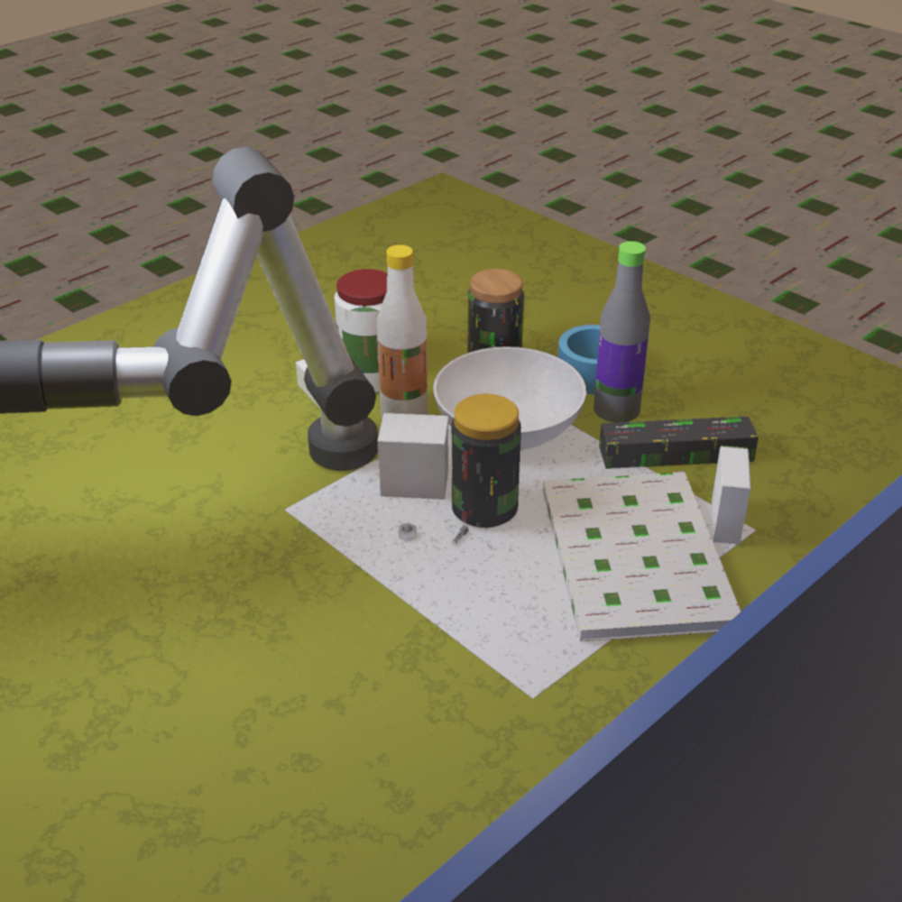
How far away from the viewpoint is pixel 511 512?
1.402 m

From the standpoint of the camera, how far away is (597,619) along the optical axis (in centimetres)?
126.5

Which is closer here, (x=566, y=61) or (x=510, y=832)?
(x=510, y=832)

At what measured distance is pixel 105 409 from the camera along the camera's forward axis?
159.4 centimetres

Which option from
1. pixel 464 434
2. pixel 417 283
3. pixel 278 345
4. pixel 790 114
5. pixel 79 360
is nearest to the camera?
pixel 79 360

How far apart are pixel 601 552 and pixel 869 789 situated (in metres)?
0.383

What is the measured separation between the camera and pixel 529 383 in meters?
1.598

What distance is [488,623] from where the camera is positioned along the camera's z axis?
4.208 ft

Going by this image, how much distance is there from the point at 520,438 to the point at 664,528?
0.191 meters

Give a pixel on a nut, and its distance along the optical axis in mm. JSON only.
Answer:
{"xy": [407, 531], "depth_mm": 1399}

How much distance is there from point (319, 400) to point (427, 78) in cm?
402.3

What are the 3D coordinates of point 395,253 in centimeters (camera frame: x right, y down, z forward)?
(-6.5, -22.9, 144.4)

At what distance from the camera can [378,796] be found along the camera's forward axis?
1.110 meters

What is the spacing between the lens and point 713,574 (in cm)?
131.9

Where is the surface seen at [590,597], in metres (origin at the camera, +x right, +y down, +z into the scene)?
(0.145, 0.152, 1.290)

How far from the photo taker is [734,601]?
128.6 cm

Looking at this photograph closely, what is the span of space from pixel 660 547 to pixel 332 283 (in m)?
0.740

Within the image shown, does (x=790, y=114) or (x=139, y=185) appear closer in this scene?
(x=139, y=185)
